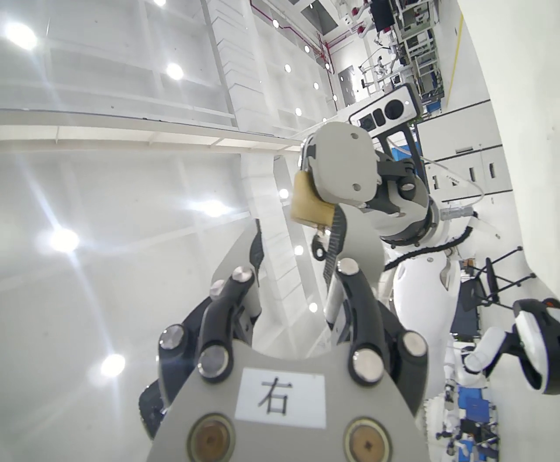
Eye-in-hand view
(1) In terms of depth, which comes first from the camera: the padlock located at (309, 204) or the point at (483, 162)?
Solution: The padlock located at (309, 204)
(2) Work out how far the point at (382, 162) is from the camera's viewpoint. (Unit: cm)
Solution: Approximately 15.2 centimeters
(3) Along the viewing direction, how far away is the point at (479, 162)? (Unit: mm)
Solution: Approximately 1570 millimeters
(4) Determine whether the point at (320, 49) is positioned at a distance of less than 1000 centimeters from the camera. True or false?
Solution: True
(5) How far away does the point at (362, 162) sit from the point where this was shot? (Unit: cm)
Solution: Approximately 14.3 centimeters
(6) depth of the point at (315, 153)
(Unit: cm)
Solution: Approximately 13.7 centimeters
